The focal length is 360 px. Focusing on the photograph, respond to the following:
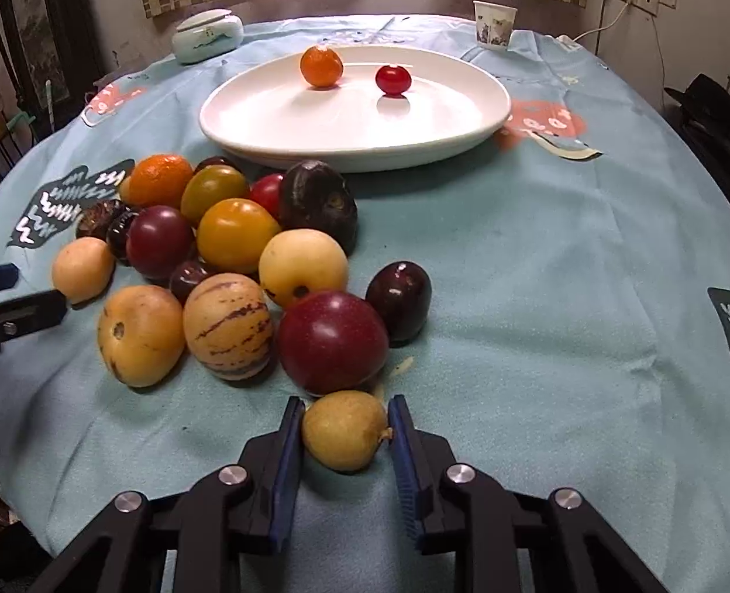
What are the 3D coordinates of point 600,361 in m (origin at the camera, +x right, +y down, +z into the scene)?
(0.108, 0.028, 0.136)

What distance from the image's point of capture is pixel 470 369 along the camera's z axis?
0.140 meters

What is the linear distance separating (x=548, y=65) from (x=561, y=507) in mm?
573

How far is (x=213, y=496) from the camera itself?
0.208ft

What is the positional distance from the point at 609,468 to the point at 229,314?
157 millimetres

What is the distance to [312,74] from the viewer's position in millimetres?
299

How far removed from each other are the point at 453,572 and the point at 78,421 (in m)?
0.173

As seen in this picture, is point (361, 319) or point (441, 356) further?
point (441, 356)

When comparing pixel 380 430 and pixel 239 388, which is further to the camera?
pixel 239 388

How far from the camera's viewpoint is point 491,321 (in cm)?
15.5

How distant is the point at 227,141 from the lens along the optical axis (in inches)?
8.02

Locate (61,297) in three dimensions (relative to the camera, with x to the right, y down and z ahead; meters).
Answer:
(-0.150, -0.002, 0.131)

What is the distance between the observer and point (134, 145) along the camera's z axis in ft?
0.975

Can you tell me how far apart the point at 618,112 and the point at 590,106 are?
1.45 inches

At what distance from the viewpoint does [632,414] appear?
116mm

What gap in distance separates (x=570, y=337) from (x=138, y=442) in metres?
0.196

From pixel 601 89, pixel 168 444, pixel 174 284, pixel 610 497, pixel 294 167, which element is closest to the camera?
pixel 610 497

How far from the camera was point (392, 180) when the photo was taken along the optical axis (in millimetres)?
223

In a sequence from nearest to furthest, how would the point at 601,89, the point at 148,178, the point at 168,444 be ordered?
the point at 168,444
the point at 148,178
the point at 601,89

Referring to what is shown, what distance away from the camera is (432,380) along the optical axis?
13.9 centimetres

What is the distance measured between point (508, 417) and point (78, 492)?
0.185 meters

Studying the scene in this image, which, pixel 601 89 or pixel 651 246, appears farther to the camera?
pixel 601 89

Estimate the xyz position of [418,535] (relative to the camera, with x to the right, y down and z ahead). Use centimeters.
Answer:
(1.2, 4.9, 6.2)
